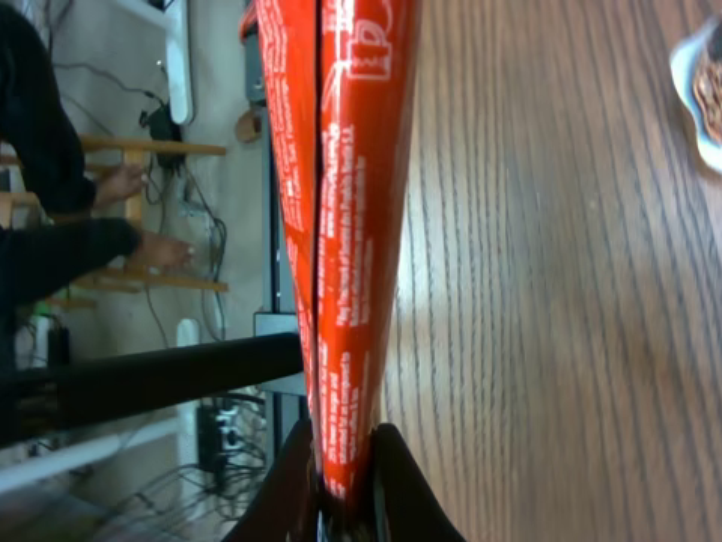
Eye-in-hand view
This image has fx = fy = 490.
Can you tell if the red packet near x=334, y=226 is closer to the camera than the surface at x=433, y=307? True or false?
True
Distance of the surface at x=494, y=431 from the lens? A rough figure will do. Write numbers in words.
Twenty-five centimetres
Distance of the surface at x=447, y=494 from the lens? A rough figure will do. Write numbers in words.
Twenty-six centimetres
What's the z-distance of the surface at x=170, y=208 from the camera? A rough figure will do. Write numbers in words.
One hundred sixty-six centimetres
